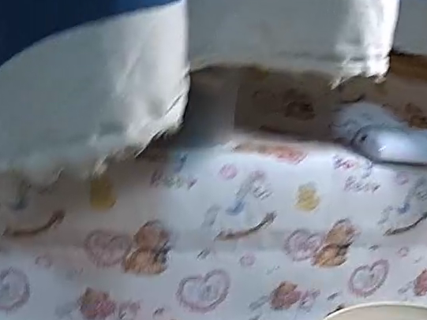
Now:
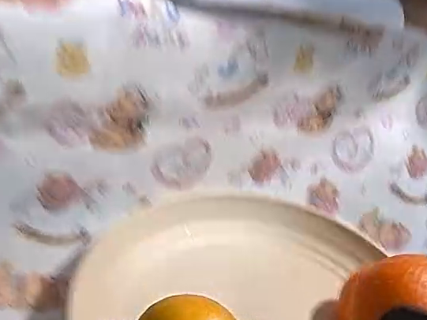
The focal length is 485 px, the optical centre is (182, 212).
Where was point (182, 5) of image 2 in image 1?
[372, 161]
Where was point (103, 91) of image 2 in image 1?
[325, 223]
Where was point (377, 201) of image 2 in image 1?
out of view
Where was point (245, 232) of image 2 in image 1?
out of view
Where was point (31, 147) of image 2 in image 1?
[273, 261]
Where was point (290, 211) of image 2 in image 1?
out of view
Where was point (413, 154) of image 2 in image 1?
out of view
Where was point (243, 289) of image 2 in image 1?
out of view
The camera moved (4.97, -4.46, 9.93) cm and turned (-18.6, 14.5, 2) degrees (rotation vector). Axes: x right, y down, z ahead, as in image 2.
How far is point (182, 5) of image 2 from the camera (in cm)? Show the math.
In image 1: (372, 161)
Lens distortion: too large to triangulate
Depth by eye ≈ 21.5 cm
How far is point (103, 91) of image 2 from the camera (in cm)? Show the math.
In image 1: (325, 223)
Lens distortion: too large to triangulate
Depth by eye ≈ 22.3 cm
